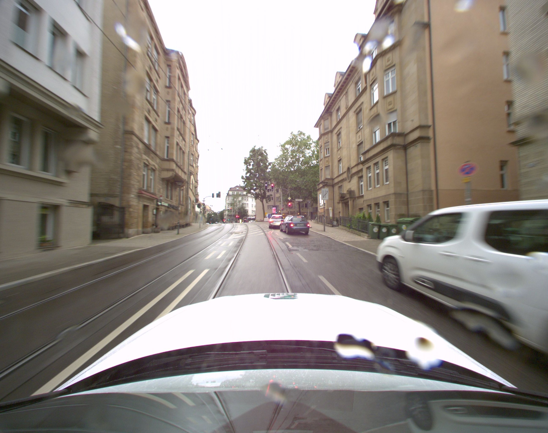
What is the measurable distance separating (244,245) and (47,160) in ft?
29.9

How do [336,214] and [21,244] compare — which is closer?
[21,244]

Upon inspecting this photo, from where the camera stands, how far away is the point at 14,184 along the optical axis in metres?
7.15

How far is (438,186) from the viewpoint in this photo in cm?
1282

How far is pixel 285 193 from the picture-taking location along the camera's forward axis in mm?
57764

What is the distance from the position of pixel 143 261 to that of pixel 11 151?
5898 mm

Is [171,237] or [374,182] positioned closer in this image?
[171,237]

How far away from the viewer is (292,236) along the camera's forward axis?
47.0ft

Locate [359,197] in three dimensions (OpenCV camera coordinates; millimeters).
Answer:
(8251, -1751, 20596)

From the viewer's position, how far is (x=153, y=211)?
680 inches

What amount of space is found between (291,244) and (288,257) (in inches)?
114

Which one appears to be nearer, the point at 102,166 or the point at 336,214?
the point at 102,166

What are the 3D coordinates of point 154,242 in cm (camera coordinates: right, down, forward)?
(-705, 154, 1171)

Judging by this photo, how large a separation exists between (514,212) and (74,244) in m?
13.9

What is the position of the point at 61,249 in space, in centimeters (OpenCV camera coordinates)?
(-905, 143, 858)

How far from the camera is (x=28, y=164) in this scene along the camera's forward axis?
7.78 metres

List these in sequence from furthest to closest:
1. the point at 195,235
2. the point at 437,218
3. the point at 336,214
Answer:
the point at 336,214
the point at 195,235
the point at 437,218

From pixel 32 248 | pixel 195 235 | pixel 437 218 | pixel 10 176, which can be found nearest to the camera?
pixel 437 218

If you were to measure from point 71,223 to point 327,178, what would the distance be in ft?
84.3

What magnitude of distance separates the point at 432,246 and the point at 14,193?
40.3 ft

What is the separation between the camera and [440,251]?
3186 mm

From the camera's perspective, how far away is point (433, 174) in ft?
42.4

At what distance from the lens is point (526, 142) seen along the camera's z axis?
783 cm
